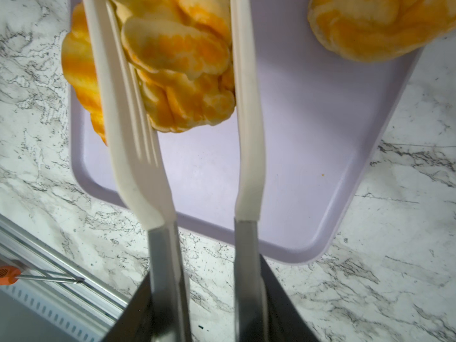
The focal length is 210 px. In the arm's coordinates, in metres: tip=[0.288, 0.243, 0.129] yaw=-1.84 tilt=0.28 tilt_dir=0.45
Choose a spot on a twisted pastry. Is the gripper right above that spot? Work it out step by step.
Twisted pastry: at (180, 46)
Going straight down, the gripper lands at: (232, 168)
Gap right in the image ~ -0.011 m
Gap up in the image ~ 0.085 m
Image right, in the arm's axes = (cos(yaw), sin(yaw)) = (cos(-1.84), sin(-1.84)) = (-0.266, -0.964)
Image up, in the arm's axes = (-sin(yaw), cos(yaw)) = (0.964, -0.266)
Move = gap right * image right + gap up * image up = -0.011 * (-0.266, -0.964) + 0.085 * (0.964, -0.266) = (0.085, -0.012) m
Goal = tip + move = (0.288, 0.243) + (0.085, -0.012) = (0.373, 0.231) m
Distance to move = sqrt(0.085**2 + (-0.012)**2) = 0.086 m
Lined up (within 0.02 m)? 0.086 >= 0.02, so no
